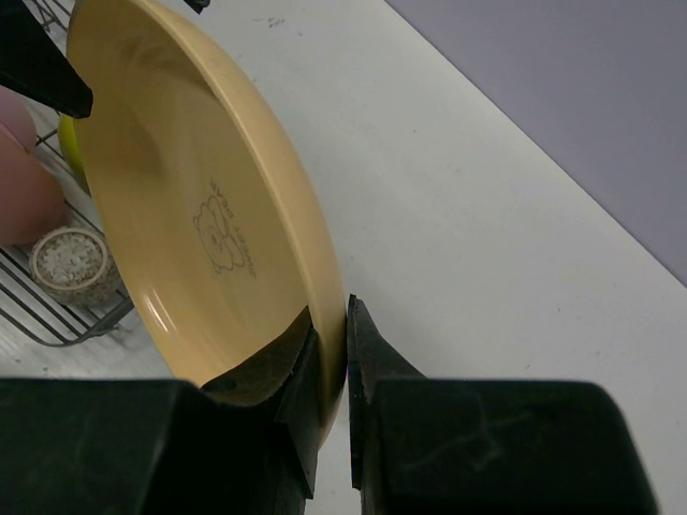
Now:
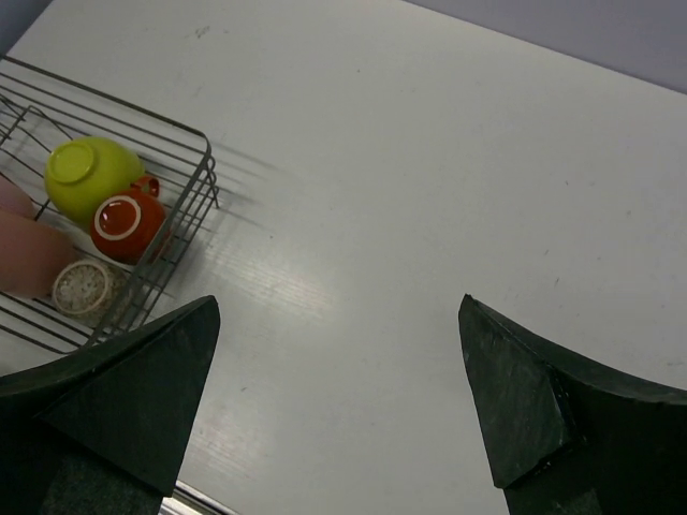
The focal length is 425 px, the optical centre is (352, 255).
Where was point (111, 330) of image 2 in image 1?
[80, 312]
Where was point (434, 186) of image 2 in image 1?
[450, 270]
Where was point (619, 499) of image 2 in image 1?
on the gripper
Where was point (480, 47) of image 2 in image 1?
[522, 155]
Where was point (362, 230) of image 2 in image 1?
[375, 290]
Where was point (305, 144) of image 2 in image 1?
[345, 182]
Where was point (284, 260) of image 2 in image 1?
hidden
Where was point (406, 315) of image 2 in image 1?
hidden
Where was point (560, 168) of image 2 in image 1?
[556, 293]
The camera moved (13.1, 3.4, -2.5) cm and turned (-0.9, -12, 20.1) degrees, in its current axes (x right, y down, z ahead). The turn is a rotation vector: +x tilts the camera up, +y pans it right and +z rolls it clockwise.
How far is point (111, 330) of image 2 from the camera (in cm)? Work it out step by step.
Same point in image 1: (80, 312)
Lens distortion: small
With the camera's turn undone = (80, 312) rotated by (0.9, 12, -20.1) degrees = (221, 367)
Disparity in x = 221 − 111 = 110 px
Pixels from centre = 221 − 352 = -131 px
Depth = (focal length × move right − pixels from centre × move ahead) ÷ disparity = (425 × 13.1 − (-131) × (-2.5)) ÷ 110 = (5567.5 − 327.5) ÷ 110 = 5240 ÷ 110 = 47.6 cm
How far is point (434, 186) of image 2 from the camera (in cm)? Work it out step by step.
Same point in image 1: (450, 270)
Lens distortion: small
With the camera's turn undone = (450, 270) rotated by (0.9, 12, -20.1) degrees = (546, 211)
Disparity in x = 546 − 434 = 112 px
Pixels from centre = 546 − 352 = 194 px
Depth = (focal length × move right − pixels from centre × move ahead) ÷ disparity = (425 × 13.1 − 194 × (-2.5)) ÷ 112 = (5567.5 − (-485)) ÷ 112 = 6052.5 ÷ 112 = 54.0 cm
